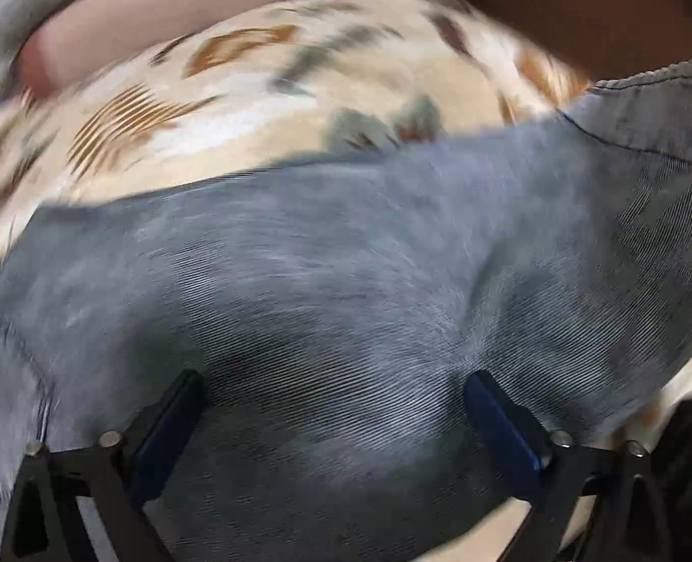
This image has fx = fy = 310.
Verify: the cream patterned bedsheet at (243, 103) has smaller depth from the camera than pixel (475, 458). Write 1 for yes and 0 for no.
0
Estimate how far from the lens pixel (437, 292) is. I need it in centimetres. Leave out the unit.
12.1
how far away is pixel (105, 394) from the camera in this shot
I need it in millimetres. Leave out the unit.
94
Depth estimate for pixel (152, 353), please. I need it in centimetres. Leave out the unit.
10.4
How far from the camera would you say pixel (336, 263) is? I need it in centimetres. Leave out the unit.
12.3
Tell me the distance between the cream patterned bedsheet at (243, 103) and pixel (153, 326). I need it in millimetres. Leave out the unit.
178
